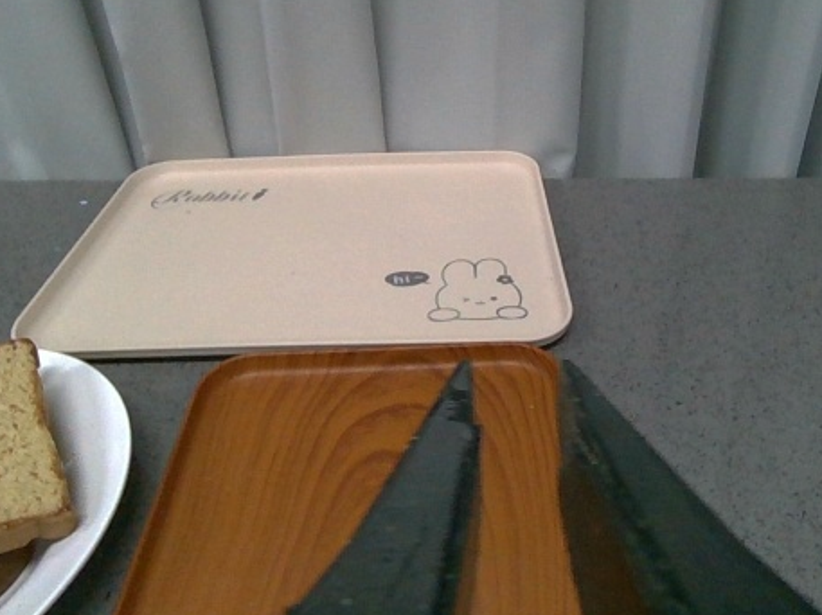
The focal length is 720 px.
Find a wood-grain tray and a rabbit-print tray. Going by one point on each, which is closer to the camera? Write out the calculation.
Wood-grain tray: pixel (288, 446), depth ≈ 39.4 cm
Rabbit-print tray: pixel (213, 258), depth ≈ 55.5 cm
Depths: 39.4 < 55.5
Answer: wood-grain tray
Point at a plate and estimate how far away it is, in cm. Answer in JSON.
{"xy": [85, 405], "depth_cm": 39.1}
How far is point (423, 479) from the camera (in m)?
0.075
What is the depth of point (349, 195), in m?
0.629
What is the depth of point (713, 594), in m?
0.061
